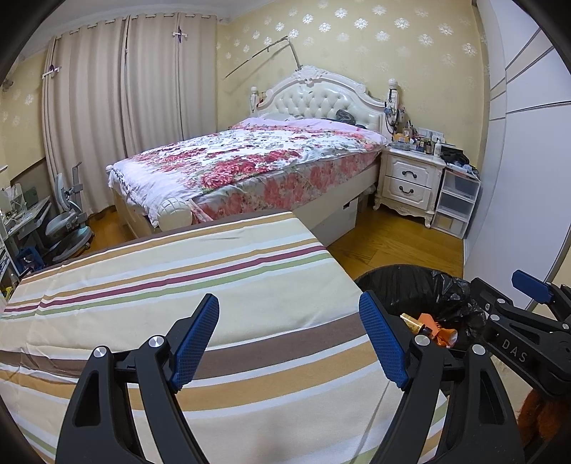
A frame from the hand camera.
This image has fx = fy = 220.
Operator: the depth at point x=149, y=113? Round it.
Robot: 1.98 m
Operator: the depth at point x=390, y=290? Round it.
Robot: 0.38 m
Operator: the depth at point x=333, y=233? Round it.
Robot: 1.39 m
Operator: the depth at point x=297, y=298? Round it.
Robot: 0.24 m
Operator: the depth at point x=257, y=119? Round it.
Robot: 2.21 m
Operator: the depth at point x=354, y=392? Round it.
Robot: 0.15 m
